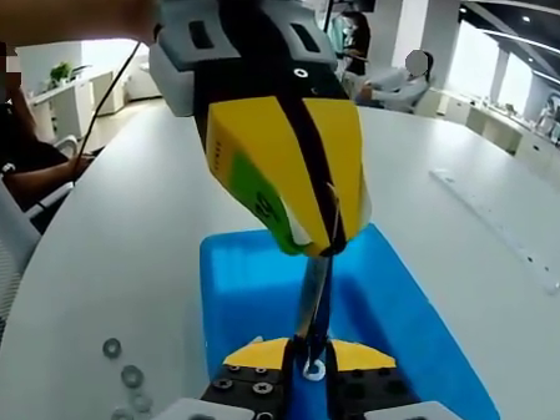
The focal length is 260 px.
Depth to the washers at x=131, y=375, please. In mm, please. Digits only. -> 125
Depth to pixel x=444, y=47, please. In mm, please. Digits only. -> 2979
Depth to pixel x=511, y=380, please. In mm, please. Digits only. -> 111
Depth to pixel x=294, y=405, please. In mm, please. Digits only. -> 120
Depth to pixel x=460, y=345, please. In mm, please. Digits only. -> 148
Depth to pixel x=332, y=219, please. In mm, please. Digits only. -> 70
